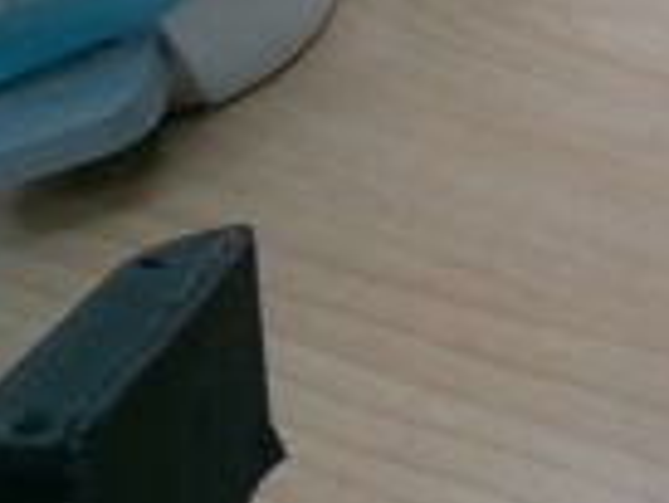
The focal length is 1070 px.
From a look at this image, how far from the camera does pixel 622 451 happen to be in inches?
7.61

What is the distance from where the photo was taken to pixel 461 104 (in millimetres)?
281

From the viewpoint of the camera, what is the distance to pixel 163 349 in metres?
0.082

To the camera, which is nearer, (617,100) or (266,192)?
(617,100)

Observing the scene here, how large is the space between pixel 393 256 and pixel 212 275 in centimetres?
16.1

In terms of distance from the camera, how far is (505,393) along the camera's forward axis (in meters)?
0.213

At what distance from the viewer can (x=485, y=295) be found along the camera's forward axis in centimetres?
23.2

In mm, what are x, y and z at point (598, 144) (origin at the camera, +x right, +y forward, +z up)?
(64, 252, 26)

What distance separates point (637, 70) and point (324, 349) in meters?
0.108

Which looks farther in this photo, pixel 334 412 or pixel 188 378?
pixel 334 412

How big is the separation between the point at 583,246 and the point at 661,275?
21 mm

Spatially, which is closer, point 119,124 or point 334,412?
point 334,412

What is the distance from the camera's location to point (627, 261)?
0.736 ft

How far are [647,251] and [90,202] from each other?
0.157 m

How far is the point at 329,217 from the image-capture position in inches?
10.57

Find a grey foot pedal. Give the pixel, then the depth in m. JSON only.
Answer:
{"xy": [17, 134], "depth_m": 0.289}

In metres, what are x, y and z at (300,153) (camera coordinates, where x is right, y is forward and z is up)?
(-0.008, 0.290, 0.026)

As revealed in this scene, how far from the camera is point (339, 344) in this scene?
238 millimetres
